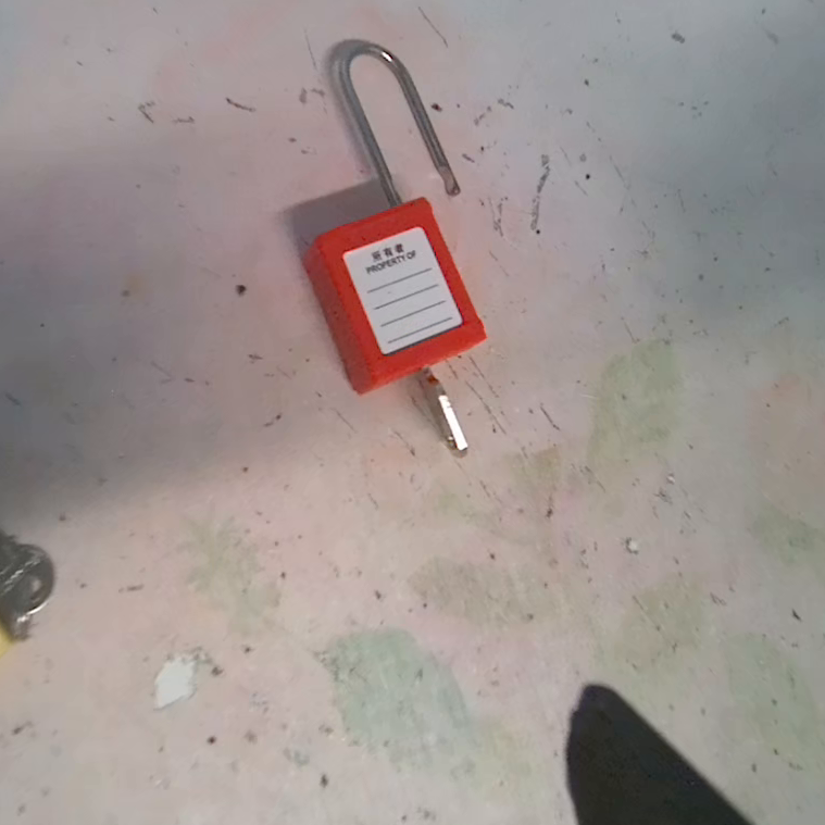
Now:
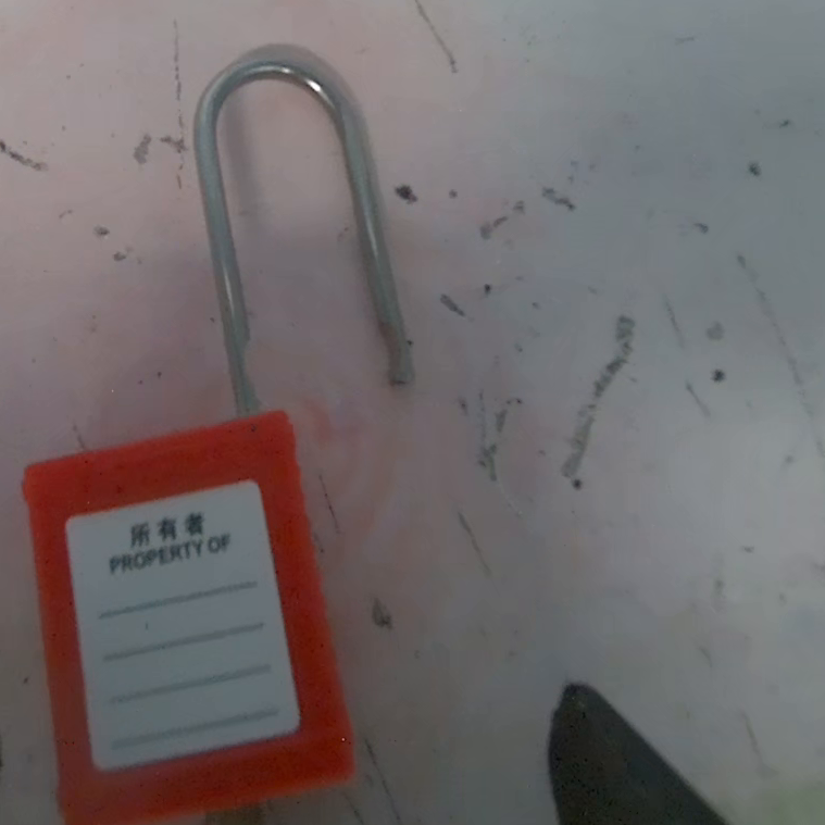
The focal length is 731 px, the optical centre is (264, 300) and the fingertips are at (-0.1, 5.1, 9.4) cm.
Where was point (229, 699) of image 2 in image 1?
[431, 316]
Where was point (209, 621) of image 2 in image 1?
[414, 286]
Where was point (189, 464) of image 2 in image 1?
[389, 225]
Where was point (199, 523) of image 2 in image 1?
[400, 247]
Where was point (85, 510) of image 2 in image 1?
[350, 249]
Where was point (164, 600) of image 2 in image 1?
[394, 281]
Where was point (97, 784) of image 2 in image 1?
[384, 361]
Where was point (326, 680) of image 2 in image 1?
[468, 303]
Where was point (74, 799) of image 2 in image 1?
[375, 368]
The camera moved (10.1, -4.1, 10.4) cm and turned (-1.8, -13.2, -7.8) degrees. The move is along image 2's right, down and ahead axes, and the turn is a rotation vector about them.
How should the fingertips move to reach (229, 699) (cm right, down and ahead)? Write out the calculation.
Same point in image 1: (431, 316)
Lens distortion: small
Without the rotation = (431, 316) rotated by (1.8, 13.2, 7.8) degrees = (618, 330)
Disparity in x = 618 − 229 = 389 px
Pixels from centre = 618 − 264 = 354 px
Depth = (focal length × move right − pixels from centre × move ahead) ÷ disparity = (731 × 10.1 − 354 × 10.4) ÷ 389 = (7383.1 − 3681.6) ÷ 389 = 3701.5 ÷ 389 = 9.5 cm
Right of the camera ≈ -0.4 cm
Down from the camera ≈ 4.8 cm
From the fingertips = (right, down, depth) − fingertips = (-0.4, 4.8, 9.5) − (-0.1, 5.1, 9.4) = (-0.3, -0.3, 0.1) cm
Would the fingertips close on that exact spot? yes
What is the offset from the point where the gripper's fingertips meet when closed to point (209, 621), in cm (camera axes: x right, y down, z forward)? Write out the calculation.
Same point in image 1: (414, 286)
Lens distortion: small
Without the rotation = (414, 286) rotated by (1.8, 13.2, 7.8) degrees = (604, 295)
Disparity in x = 604 − 209 = 395 px
Pixels from centre = 604 − 264 = 340 px
Depth = (focal length × move right − pixels from centre × move ahead) ÷ disparity = (731 × 10.1 − 340 × 10.4) ÷ 395 = (7383.1 − 3536) ÷ 395 = 3847.1 ÷ 395 = 9.7 cm
Right of the camera ≈ -0.7 cm
Down from the camera ≈ 4.0 cm
From the fingertips = (right, down, depth) − fingertips = (-0.7, 4.0, 9.7) − (-0.1, 5.1, 9.4) = (-0.6, -1.1, 0.3) cm
Would the fingertips close on that exact spot? maybe
